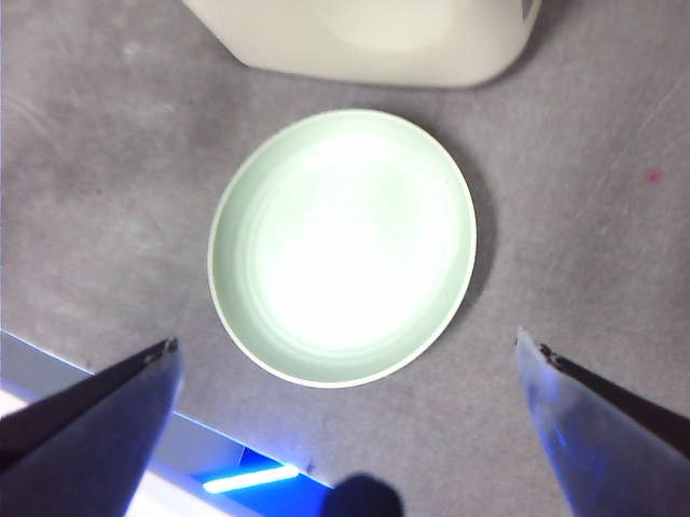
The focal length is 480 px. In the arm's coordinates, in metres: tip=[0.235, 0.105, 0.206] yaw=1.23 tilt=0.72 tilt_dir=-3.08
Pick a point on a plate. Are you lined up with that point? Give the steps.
Plate: at (343, 239)
Where the gripper would land if lowered vertically: (449, 378)
Offset right in the image ≈ -0.072 m
Offset up in the image ≈ 0.099 m
Image right, in the arm's axes = (cos(yaw), sin(yaw)) = (cos(1.23), sin(1.23)) = (0.334, 0.942)
Image up, in the arm's axes = (-sin(yaw), cos(yaw)) = (-0.942, 0.334)
Move = offset right × image right + offset up × image up = -0.072 × (0.334, 0.942) + 0.099 × (-0.942, 0.334) = (-0.117, -0.035) m
New position = tip + move = (0.235, 0.105) + (-0.117, -0.035) = (0.118, 0.070) m
Length of the move = √((-0.117)² + (-0.035)²) = 0.122 m
Lined up (within 0.02 m)? 0.122 ≥ 0.02, so no
